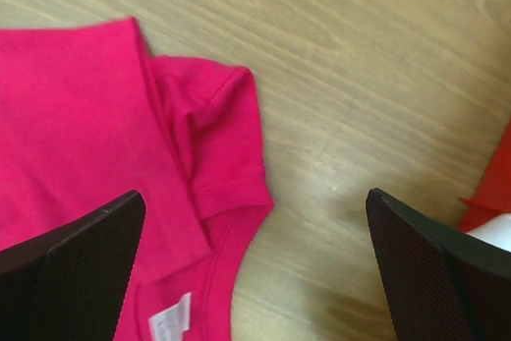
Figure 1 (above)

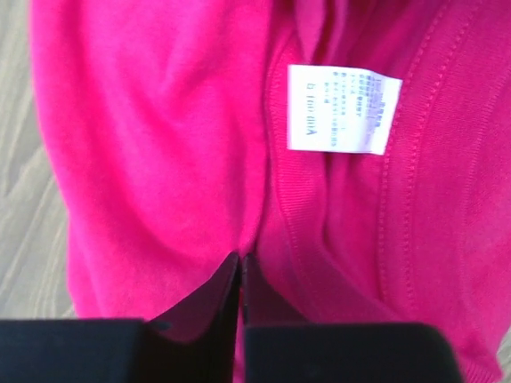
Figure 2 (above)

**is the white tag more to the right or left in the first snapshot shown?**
left

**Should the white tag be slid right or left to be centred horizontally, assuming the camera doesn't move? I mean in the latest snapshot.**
left

